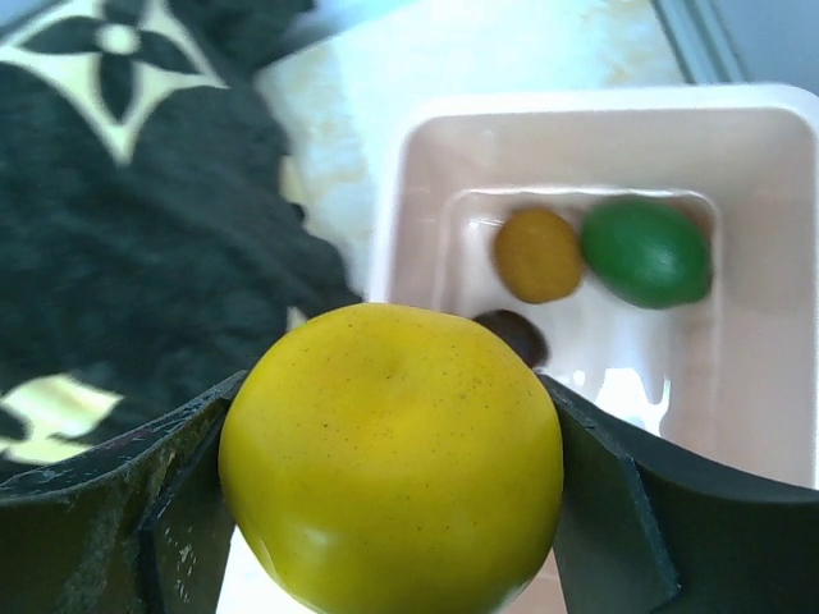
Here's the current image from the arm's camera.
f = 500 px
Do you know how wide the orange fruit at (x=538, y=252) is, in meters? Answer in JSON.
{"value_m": 0.060}

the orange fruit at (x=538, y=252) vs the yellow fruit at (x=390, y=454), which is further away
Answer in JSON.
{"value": "orange fruit"}

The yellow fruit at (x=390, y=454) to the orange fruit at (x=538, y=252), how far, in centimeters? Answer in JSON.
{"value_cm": 28.0}

